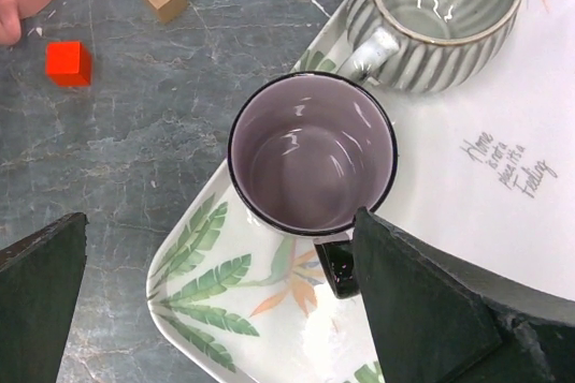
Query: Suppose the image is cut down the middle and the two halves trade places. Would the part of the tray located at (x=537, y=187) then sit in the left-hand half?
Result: Yes.
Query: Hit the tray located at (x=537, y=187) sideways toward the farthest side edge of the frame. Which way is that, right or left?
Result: Left.
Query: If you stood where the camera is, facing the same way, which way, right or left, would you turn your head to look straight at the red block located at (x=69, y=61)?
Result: Left.
